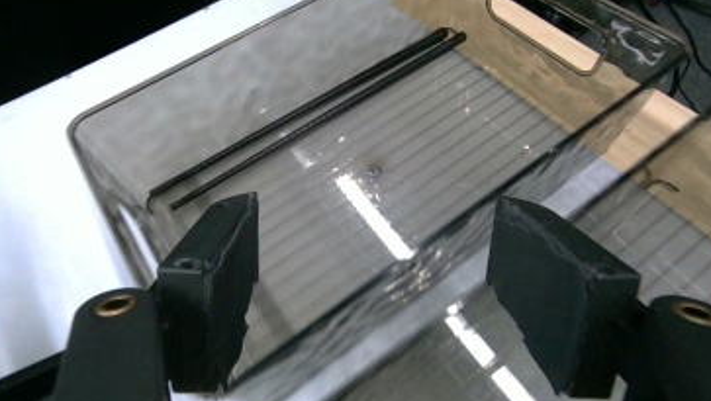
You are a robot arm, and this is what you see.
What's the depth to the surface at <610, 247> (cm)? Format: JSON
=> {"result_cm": 23.4}
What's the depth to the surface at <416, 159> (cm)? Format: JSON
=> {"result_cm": 26.8}
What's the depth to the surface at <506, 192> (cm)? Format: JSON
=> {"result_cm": 17.4}
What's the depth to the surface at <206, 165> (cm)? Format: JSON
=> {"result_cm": 27.0}
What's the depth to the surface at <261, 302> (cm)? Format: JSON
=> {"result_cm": 22.9}
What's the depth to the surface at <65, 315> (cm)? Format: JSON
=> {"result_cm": 23.0}
